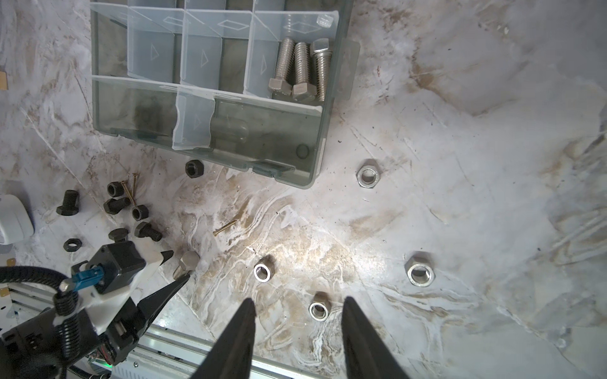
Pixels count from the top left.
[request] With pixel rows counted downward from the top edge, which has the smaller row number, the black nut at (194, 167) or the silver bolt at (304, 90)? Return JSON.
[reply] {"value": "the silver bolt"}
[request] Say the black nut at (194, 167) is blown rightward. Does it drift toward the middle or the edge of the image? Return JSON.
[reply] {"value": "the middle"}
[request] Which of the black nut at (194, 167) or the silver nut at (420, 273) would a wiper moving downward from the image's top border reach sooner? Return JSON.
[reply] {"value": "the black nut"}
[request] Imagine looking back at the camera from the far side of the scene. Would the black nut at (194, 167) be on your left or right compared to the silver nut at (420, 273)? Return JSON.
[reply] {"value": "right"}
